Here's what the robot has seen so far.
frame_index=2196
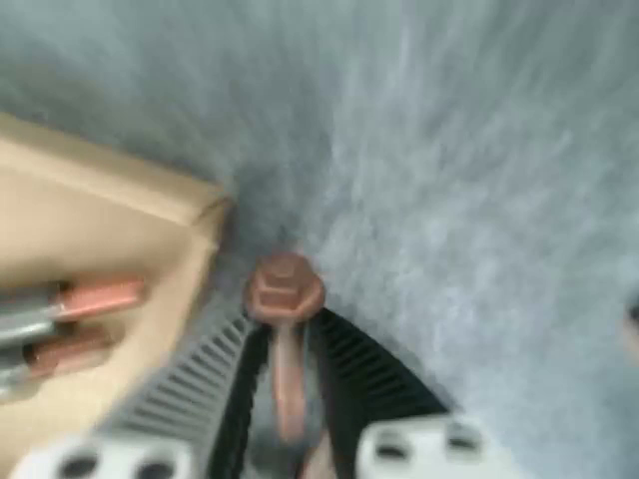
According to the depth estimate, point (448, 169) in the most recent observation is 11.8 centimeters from the camera.
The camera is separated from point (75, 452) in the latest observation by 7.1 centimeters.
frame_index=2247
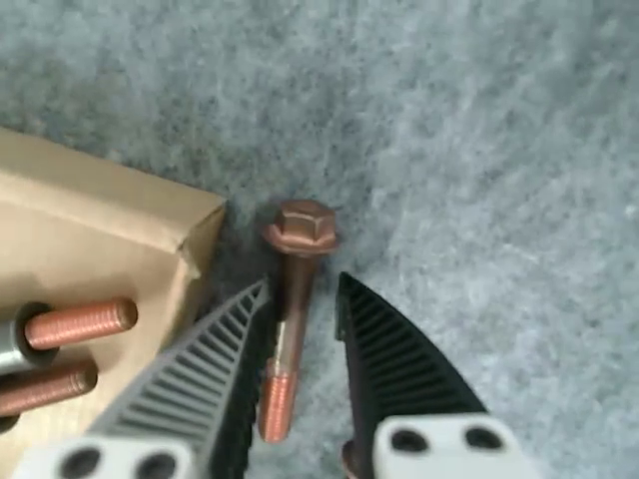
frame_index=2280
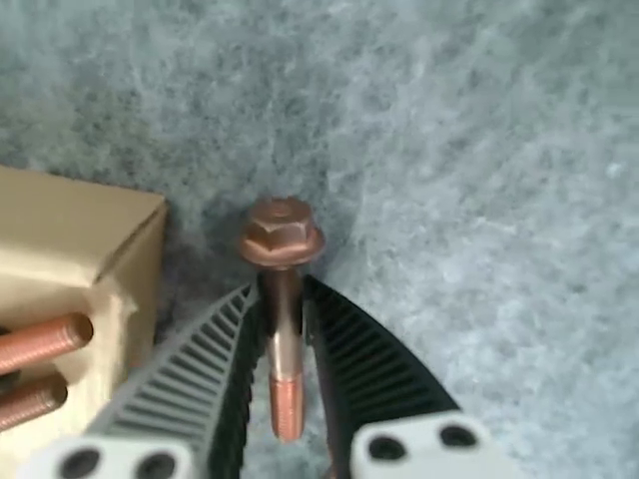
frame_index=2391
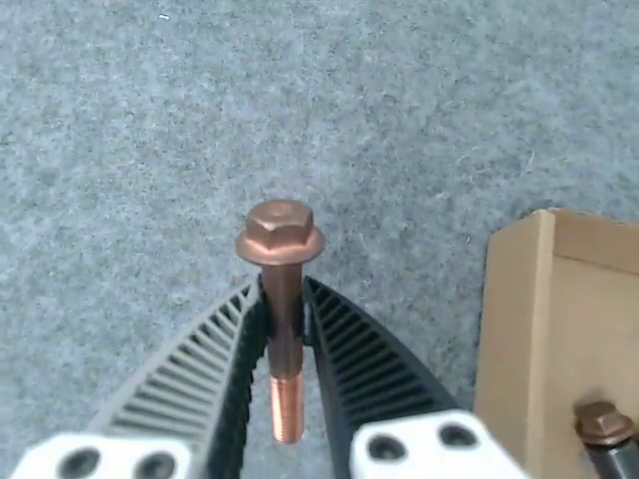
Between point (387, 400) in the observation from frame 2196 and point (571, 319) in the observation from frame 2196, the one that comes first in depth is point (387, 400) in the observation from frame 2196.
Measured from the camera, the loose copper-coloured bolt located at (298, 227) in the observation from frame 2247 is 10.9 centimeters away.
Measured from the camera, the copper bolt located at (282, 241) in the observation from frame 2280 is 10.3 centimeters away.
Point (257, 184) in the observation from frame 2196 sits 11.9 centimeters from the camera.
